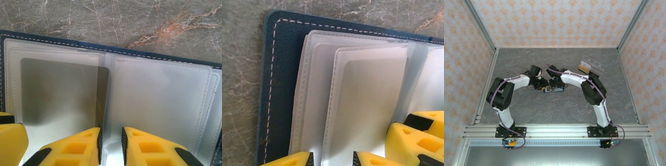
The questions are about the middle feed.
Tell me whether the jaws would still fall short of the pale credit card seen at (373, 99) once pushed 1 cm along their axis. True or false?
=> true
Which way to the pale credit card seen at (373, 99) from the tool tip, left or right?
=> right
